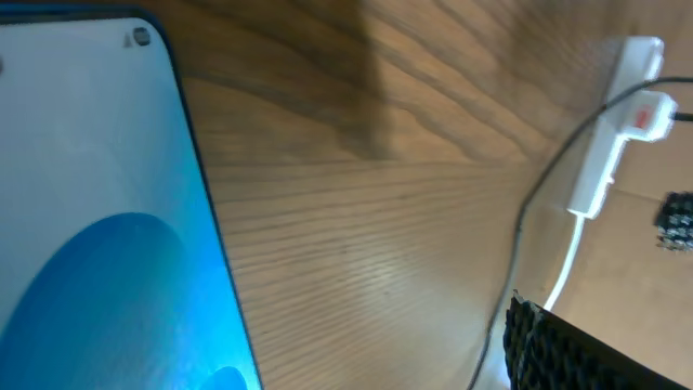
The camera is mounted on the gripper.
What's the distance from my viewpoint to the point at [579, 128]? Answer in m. approximately 0.358 metres
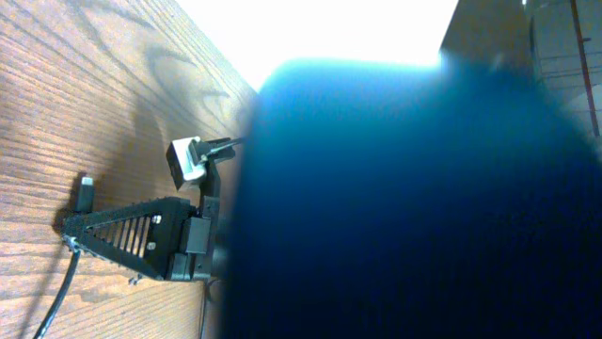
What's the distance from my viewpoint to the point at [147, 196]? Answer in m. approximately 0.325 metres
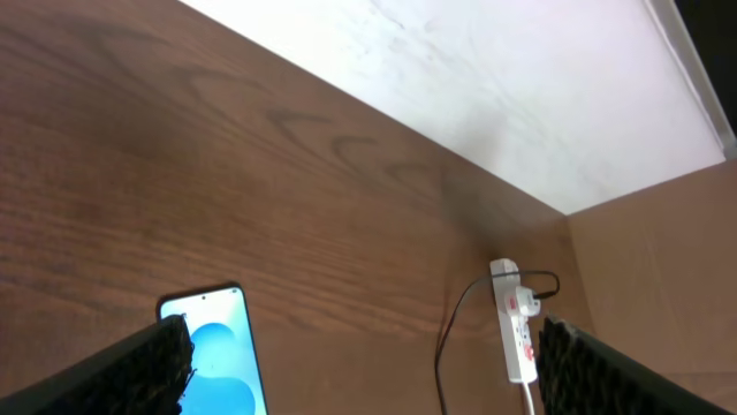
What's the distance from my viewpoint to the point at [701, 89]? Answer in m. approximately 0.605 metres
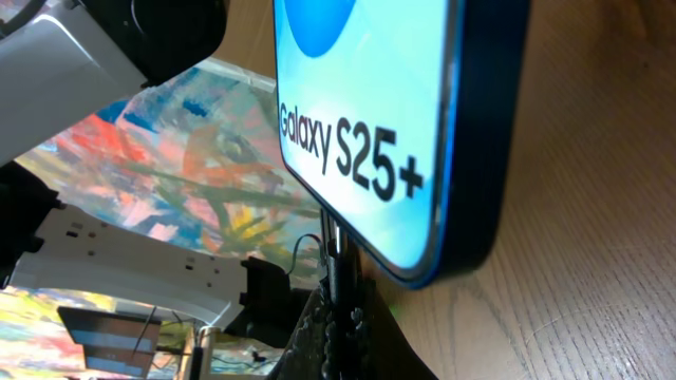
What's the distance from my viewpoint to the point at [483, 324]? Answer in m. approximately 0.283 metres
